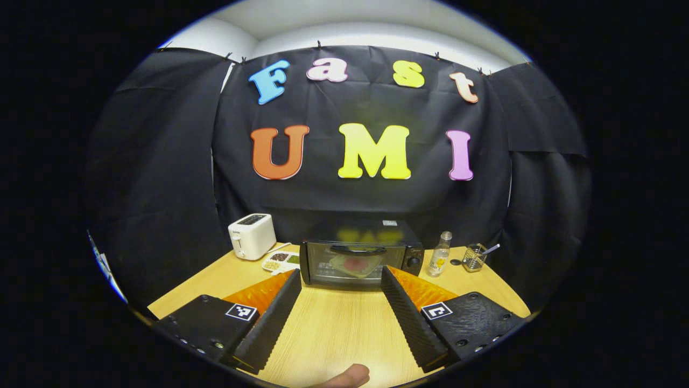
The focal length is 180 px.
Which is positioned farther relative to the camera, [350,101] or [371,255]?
[350,101]

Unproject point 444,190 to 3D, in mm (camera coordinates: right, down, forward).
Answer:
(470, -39, 696)

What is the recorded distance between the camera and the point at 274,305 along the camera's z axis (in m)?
0.079

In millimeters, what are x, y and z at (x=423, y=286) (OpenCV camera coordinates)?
(58, 72, 98)

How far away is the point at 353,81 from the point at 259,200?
2.692 ft

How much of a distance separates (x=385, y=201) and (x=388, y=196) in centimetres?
2.4

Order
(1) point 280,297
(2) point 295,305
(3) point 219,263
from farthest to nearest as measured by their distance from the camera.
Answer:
(3) point 219,263 > (2) point 295,305 > (1) point 280,297

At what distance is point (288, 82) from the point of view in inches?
26.34

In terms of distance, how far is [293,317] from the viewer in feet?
1.045

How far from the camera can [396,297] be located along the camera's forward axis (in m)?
0.097

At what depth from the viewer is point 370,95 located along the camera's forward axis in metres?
0.690

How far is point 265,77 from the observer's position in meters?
0.655

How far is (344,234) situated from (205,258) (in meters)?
0.821

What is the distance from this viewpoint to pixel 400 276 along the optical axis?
0.121m

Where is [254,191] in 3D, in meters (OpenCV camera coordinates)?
(-0.430, -0.039, 0.768)

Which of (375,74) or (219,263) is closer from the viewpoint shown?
(219,263)

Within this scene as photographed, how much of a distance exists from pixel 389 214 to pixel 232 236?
647 millimetres

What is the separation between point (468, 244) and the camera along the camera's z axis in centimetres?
73.1

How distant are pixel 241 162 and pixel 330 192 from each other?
482 mm

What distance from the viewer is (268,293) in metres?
0.094

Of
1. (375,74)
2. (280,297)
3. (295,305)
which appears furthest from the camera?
(375,74)

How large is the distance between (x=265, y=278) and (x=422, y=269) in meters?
0.545

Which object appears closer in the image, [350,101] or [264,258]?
[264,258]
